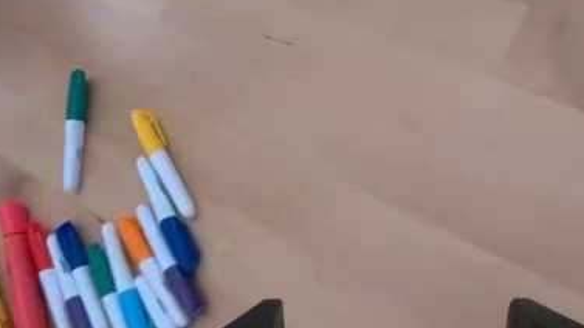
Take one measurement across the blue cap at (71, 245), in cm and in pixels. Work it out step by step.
Actual span ≈ 3.3 cm
Edges: (62, 223), (80, 266)
Apparent span = √((80 - 62)² + (266 - 223)²) = 47 px
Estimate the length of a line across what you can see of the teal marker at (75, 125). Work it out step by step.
Actual span ≈ 8.8 cm
Edges: (70, 192), (80, 70)
Apparent span = √((80 - 70)² + (192 - 70)²) = 122 px
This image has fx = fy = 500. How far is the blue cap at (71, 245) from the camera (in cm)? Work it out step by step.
Depth = focal length × actual span / apparent span = 500 × 3.3 / 47 = 35.1 cm
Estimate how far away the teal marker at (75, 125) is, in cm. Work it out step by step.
Depth = focal length × actual span / apparent span = 500 × 8.8 / 122 = 36.1 cm
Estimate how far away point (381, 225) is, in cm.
29.9
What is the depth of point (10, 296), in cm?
36.3
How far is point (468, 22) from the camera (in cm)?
30.0
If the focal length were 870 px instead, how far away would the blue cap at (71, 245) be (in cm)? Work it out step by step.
Depth = focal length × actual span / apparent span = 870 × 3.3 / 47 = 61.1 cm
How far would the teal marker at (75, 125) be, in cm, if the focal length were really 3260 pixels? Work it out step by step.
Depth = focal length × actual span / apparent span = 3260 × 8.8 / 122 = 235.1 cm
